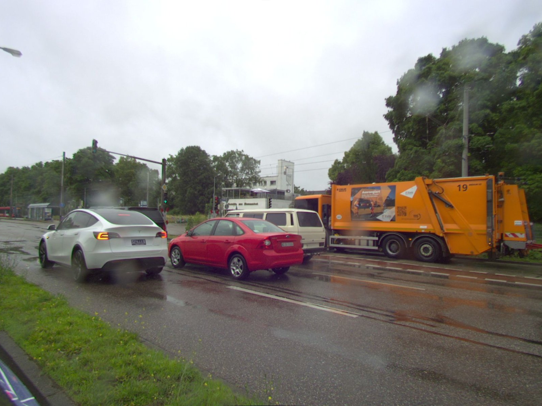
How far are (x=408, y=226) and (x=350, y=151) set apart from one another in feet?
165

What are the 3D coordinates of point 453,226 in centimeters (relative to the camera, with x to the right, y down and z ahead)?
(688, 88, 1281)

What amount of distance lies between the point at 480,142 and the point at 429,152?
16.1 feet

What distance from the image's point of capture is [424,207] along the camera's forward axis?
44.1ft

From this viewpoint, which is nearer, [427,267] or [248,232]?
[248,232]

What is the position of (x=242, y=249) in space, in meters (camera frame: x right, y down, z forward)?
(-0.68, 1.07, 7.94)

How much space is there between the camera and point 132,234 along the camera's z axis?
275 inches

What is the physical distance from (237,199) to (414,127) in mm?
53250

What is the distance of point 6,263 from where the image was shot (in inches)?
273

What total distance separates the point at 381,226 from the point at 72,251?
1163 centimetres

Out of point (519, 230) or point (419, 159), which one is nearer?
point (519, 230)

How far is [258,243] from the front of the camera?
25.4ft

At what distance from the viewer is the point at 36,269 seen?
8.90 meters

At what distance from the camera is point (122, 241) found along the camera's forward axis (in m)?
6.86

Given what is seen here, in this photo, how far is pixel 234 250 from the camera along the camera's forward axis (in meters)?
8.13

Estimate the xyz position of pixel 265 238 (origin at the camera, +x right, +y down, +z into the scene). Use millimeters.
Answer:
(-119, 775, 7677)

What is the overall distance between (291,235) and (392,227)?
771 centimetres

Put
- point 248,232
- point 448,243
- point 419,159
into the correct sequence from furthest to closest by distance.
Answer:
point 419,159 > point 448,243 > point 248,232

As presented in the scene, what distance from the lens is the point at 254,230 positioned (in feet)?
26.0

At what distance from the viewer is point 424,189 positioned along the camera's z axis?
13443mm

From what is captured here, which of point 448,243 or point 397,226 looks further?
point 397,226

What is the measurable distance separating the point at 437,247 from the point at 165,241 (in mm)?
10375

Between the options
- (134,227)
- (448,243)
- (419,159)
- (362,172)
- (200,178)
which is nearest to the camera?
(134,227)
